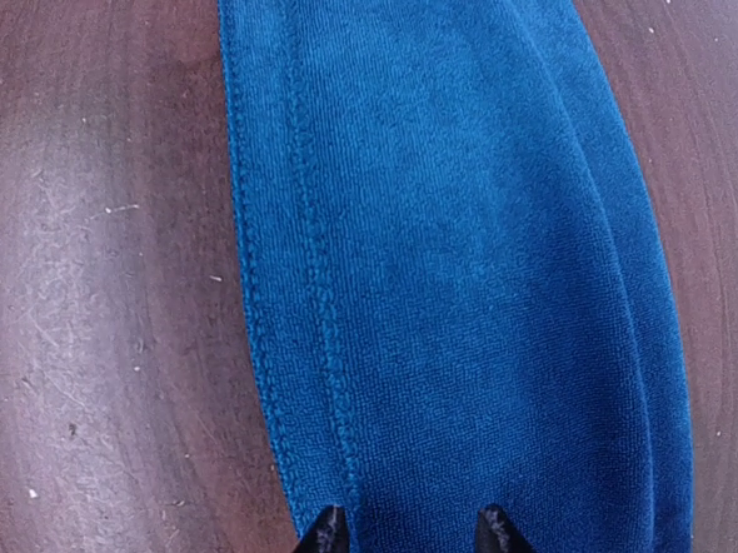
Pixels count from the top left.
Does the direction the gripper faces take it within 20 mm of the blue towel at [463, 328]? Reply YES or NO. NO.
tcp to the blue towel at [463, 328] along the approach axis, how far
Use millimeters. 44 mm.
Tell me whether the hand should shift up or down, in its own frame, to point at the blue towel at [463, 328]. Up.
